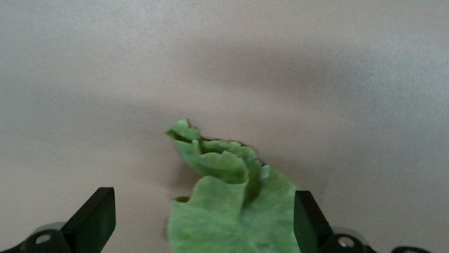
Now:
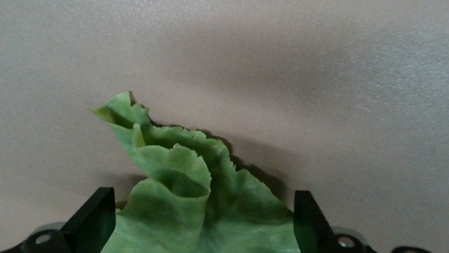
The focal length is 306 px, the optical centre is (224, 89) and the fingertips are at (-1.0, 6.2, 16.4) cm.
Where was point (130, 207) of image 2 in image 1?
[194, 198]
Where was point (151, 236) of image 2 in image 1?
[205, 218]
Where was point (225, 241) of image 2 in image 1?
[257, 216]
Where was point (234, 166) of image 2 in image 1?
[261, 163]
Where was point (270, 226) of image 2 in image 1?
[287, 202]
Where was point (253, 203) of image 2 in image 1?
[275, 187]
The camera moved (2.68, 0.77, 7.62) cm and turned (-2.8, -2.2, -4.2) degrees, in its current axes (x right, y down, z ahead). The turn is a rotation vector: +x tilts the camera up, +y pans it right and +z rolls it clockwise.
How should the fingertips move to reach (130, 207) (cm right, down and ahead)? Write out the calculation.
Same point in image 1: (194, 198)
Lens distortion: small
Corrected for the turn = (194, 198) rotated by (2.8, 2.2, 4.2) degrees = (199, 179)
Disparity in x = 199 − 130 = 69 px
Pixels from centre = 199 − 224 = -25 px
Depth = (focal length × move right − pixels from centre × move ahead) / disparity = (306 × 2.68 − (-25) × 7.62) / 69 = (820.08 − (-190.5)) / 69 = 1010.58 / 69 = 14.6 cm
Right of the camera = (x − centre x) × depth / focal length = (130 − 224) × 14.6 / 306 = -4.5 cm
Down from the camera = (y − centre y) × depth / focal length = (207 − 89) × 14.6 / 306 = 5.6 cm
From the fingertips = (right, down, depth) − fingertips = (-4.5, 5.6, 14.6) − (-1.0, 6.2, 16.4) = (-3.5, -0.6, -1.8) cm
Would closing now pinch that exact spot? maybe
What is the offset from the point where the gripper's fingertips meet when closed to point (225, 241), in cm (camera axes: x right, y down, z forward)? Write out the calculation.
Same point in image 1: (257, 216)
Lens distortion: small
Corrected for the turn = (257, 216) rotated by (2.8, 2.2, 4.2) degrees = (259, 202)
Disparity in y = 202 − 241 = -39 px
Pixels from centre = 202 − 89 = 113 px
Depth = (focal length × move down − pixels from centre × move ahead) / disparity = (306 × 0.77 − 113 × 7.62) / (-39) = (235.62 − 861.06) / (-39) = -625.44 / (-39) = 16.0 cm
Right of the camera = (x − centre x) × depth / focal length = (225 − 224) × 16.0 / 306 = 0.1 cm
Down from the camera = (y − centre y) × depth / focal length = (241 − 89) × 16.0 / 306 = 7.9 cm
From the fingertips = (right, down, depth) − fingertips = (0.1, 7.9, 16.0) − (-1.0, 6.2, 16.4) = (1.1, 1.7, -0.4) cm
Would closing now pinch that exact spot? maybe
